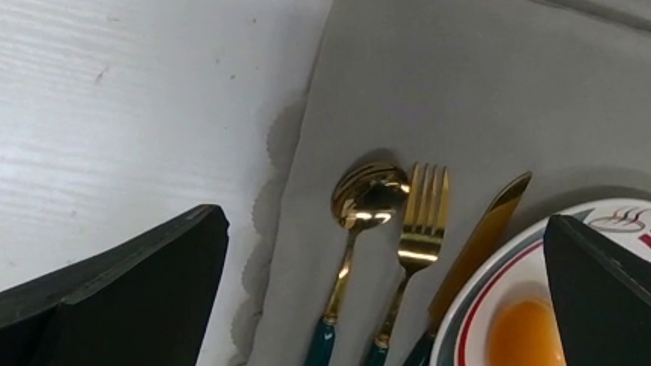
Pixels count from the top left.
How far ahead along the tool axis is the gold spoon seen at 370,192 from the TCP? approximately 9.0 cm
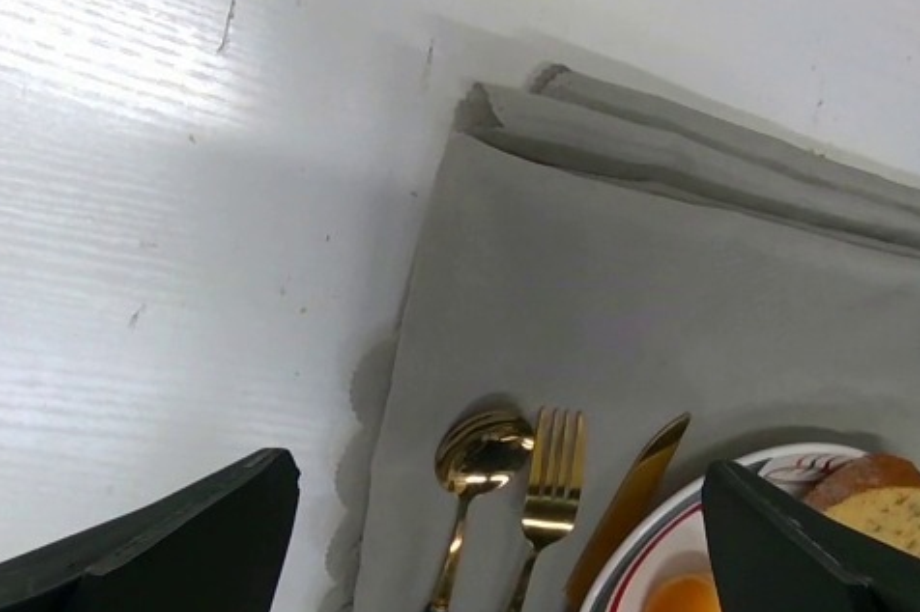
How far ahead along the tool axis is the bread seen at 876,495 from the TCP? approximately 9.3 cm
